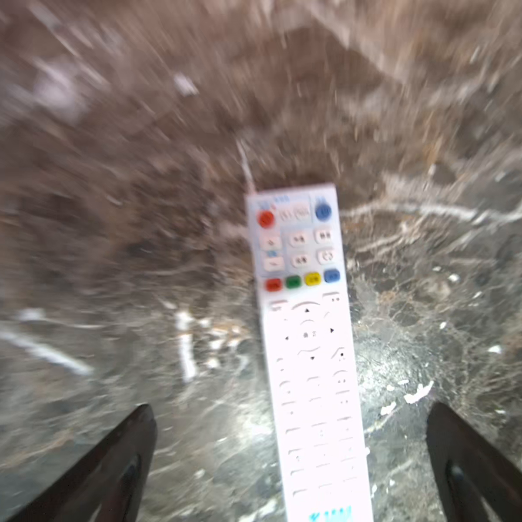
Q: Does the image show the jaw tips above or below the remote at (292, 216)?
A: below
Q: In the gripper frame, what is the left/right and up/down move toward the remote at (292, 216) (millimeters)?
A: right: 4 mm, up: 34 mm
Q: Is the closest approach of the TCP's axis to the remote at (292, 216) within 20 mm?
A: no
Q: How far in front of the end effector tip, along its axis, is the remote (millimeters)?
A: 85 mm
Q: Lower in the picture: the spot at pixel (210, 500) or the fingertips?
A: the spot at pixel (210, 500)
